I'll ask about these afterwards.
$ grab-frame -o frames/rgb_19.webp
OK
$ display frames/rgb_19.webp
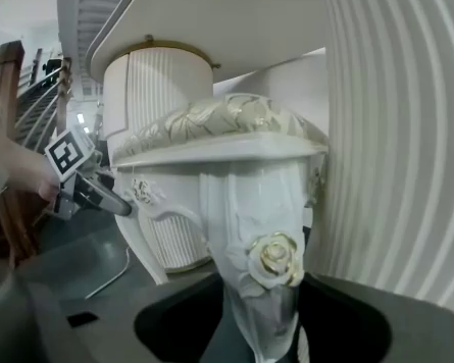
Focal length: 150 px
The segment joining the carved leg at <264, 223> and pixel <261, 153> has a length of 0.033 m.
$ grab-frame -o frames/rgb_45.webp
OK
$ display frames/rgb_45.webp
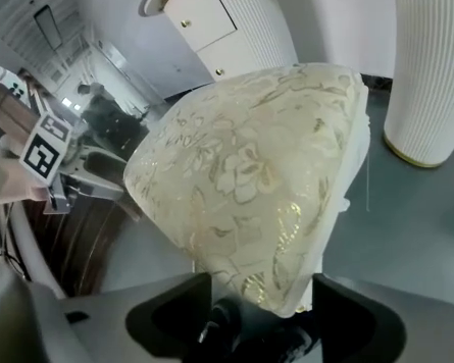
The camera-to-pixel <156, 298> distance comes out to 0.053 m.
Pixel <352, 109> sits 0.099 m from the camera.
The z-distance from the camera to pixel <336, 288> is 0.048 m.
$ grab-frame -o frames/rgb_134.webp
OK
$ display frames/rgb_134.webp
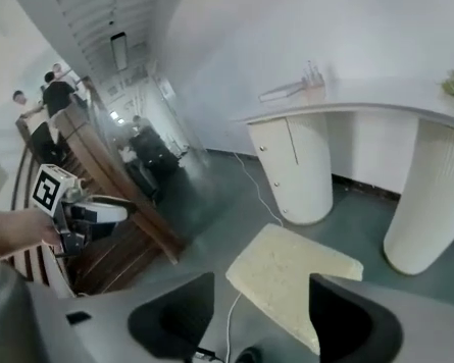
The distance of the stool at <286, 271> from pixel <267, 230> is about 0.162 m.
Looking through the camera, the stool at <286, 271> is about 0.368 m away.
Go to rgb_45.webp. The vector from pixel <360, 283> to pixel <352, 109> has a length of 0.131 m.
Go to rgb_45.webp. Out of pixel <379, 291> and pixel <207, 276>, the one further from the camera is pixel <207, 276>.
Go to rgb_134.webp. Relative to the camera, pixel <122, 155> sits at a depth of 1.968 m.
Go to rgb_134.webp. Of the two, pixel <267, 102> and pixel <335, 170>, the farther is pixel <335, 170>.
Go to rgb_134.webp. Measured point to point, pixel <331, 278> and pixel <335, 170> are 1.250 m apart.
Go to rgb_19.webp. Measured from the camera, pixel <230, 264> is 0.076 m away.
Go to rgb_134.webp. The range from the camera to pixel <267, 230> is 0.505 m.
